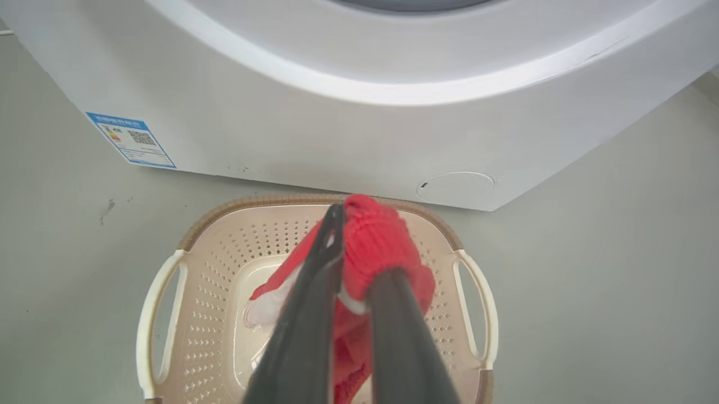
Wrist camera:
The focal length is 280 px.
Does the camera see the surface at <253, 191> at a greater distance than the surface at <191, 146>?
yes
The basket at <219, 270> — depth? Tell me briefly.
I'd say 33 cm.
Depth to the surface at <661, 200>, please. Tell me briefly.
Estimated at 63 cm.
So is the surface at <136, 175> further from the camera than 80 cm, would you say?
no
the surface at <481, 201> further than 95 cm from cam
no
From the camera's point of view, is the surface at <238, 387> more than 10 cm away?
yes
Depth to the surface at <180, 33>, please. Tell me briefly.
It's roughly 22 cm from the lens.
